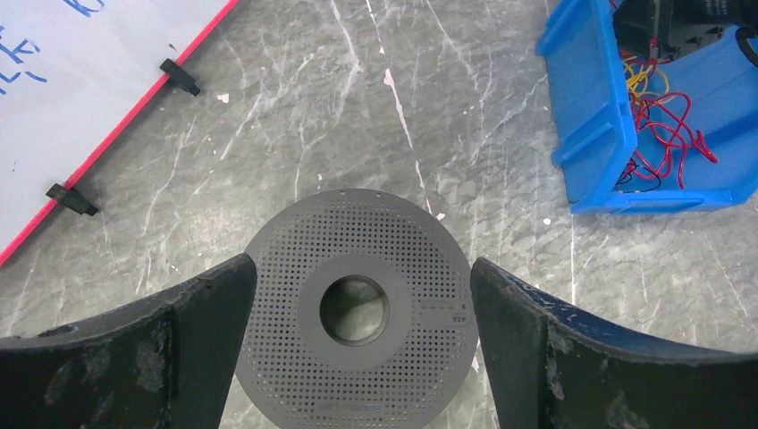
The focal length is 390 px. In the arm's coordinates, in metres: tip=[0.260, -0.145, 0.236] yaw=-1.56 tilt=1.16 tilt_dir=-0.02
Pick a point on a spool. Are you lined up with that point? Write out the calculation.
Spool: at (354, 252)
Spot straight below the gripper: (351, 298)
Gap right in the image ≈ 0.000 m
Gap up in the image ≈ 0.033 m
Image right, in the arm's axes = (cos(yaw), sin(yaw)) = (cos(-1.56), sin(-1.56)) = (0.011, -1.000)
Image up, in the arm's axes = (-sin(yaw), cos(yaw)) = (1.000, 0.011)
Move = gap right × image right + gap up × image up = 0.000 × (0.011, -1.000) + 0.033 × (1.000, 0.011) = (0.033, 0.000) m
Goal = tip + move = (0.260, -0.145) + (0.033, 0.000) = (0.293, -0.145) m
Length of the move = √(0.033² + 0.000²) = 0.033 m
Lined up (within 0.02 m)? 0.033 ≥ 0.02, so no
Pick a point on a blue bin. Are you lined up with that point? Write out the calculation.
Blue bin: at (714, 73)
Spot straight below the gripper: (351, 298)
Gap right in the image ≈ 0.347 m
Gap up in the image ≈ 0.218 m
Image right, in the arm's axes = (cos(yaw), sin(yaw)) = (cos(-1.56), sin(-1.56)) = (0.011, -1.000)
Image up, in the arm's axes = (-sin(yaw), cos(yaw)) = (1.000, 0.011)
Move = gap right × image right + gap up × image up = 0.347 × (0.011, -1.000) + 0.218 × (1.000, 0.011) = (0.222, -0.345) m
Goal = tip + move = (0.260, -0.145) + (0.222, -0.345) = (0.482, -0.490) m
Length of the move = √(0.222² + (-0.345)²) = 0.410 m
Lined up (within 0.02 m)? 0.410 ≥ 0.02, so no
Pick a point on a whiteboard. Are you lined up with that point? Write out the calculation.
Whiteboard: at (85, 48)
Spot straight below the gripper: (351, 298)
Gap right in the image ≈ -0.235 m
Gap up in the image ≈ 0.200 m
Image right, in the arm's axes = (cos(yaw), sin(yaw)) = (cos(-1.56), sin(-1.56)) = (0.011, -1.000)
Image up, in the arm's axes = (-sin(yaw), cos(yaw)) = (1.000, 0.011)
Move = gap right × image right + gap up × image up = -0.235 × (0.011, -1.000) + 0.200 × (1.000, 0.011) = (0.197, 0.237) m
Goal = tip + move = (0.260, -0.145) + (0.197, 0.237) = (0.457, 0.092) m
Length of the move = √(0.197² + 0.237²) = 0.308 m
Lined up (within 0.02 m)? 0.308 ≥ 0.02, so no
